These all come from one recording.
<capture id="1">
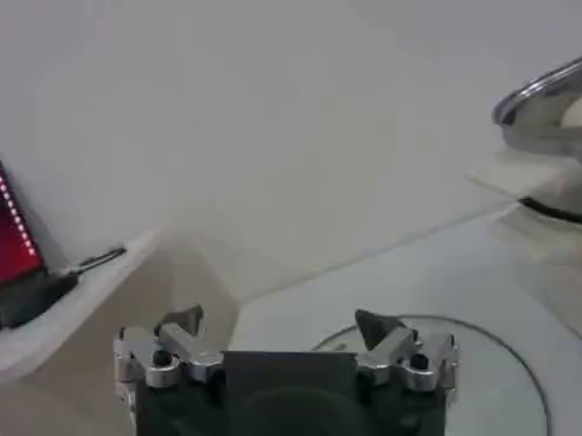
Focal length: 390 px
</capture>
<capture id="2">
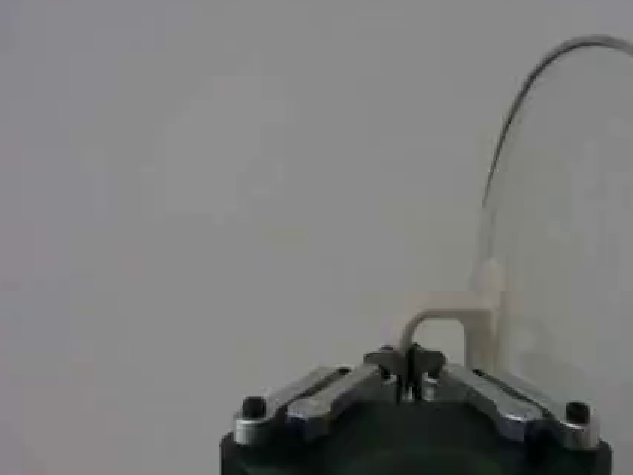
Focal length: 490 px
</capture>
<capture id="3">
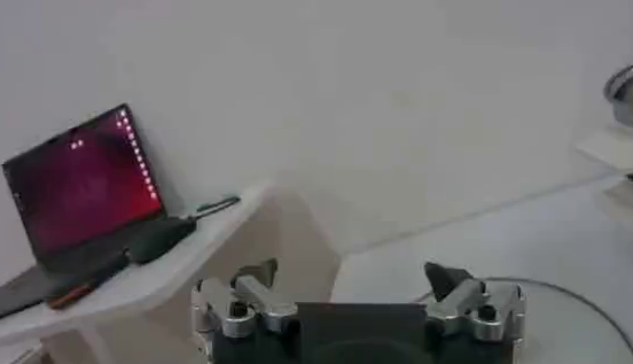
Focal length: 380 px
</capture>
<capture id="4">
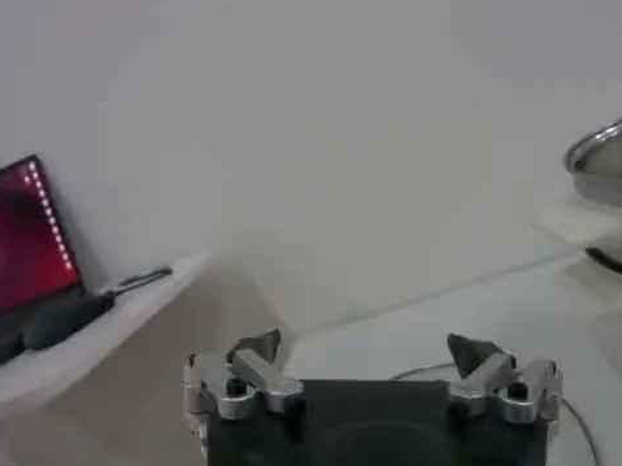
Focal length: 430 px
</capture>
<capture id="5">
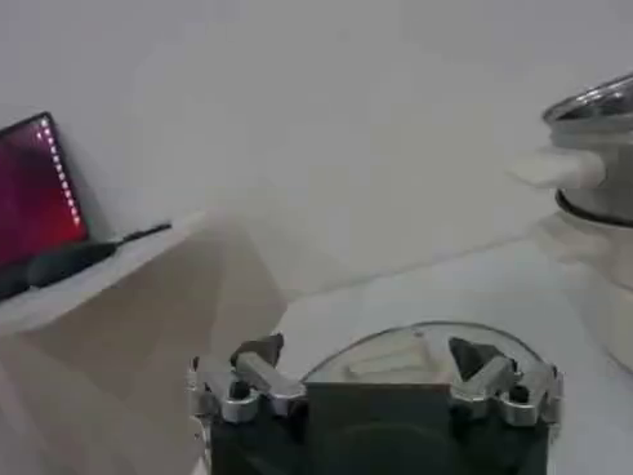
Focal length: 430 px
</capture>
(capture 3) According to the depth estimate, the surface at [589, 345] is 37 centimetres from the camera.
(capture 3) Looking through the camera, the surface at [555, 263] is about 49 centimetres away.
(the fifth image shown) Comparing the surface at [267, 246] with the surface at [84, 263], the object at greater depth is the surface at [267, 246].
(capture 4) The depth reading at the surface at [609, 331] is 46 centimetres.
